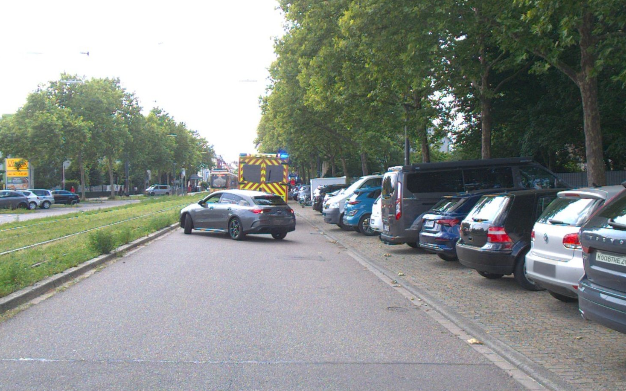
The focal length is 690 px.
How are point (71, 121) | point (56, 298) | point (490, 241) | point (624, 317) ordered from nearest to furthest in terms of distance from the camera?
1. point (624, 317)
2. point (56, 298)
3. point (490, 241)
4. point (71, 121)

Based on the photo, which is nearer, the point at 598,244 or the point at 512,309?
the point at 598,244

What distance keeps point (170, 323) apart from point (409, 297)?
150 inches

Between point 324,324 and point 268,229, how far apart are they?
12.2m

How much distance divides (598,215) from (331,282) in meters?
5.91

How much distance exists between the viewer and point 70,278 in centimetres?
1103

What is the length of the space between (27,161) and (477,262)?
55.9m

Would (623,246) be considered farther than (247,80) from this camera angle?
No

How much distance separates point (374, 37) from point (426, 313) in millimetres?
10518

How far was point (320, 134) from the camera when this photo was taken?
216ft

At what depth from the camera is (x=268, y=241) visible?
20.0 meters

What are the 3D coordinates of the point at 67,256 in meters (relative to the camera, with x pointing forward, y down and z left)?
(13.84, 1.18, 4.97)

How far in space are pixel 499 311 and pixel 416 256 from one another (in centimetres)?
678

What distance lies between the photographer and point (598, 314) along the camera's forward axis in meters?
6.01

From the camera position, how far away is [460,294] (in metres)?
10.0

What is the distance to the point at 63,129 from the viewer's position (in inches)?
2324

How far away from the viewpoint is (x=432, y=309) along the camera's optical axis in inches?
360

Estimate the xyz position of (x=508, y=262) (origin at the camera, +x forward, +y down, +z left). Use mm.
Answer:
(10260, 948, -2895)

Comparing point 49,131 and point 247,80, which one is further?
point 49,131

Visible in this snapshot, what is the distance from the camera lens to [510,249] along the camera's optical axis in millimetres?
10296

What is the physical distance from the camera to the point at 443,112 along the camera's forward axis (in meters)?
35.7

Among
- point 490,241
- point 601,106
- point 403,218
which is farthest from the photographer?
point 601,106

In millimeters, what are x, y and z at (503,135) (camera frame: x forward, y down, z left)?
(37579, -3099, -10326)
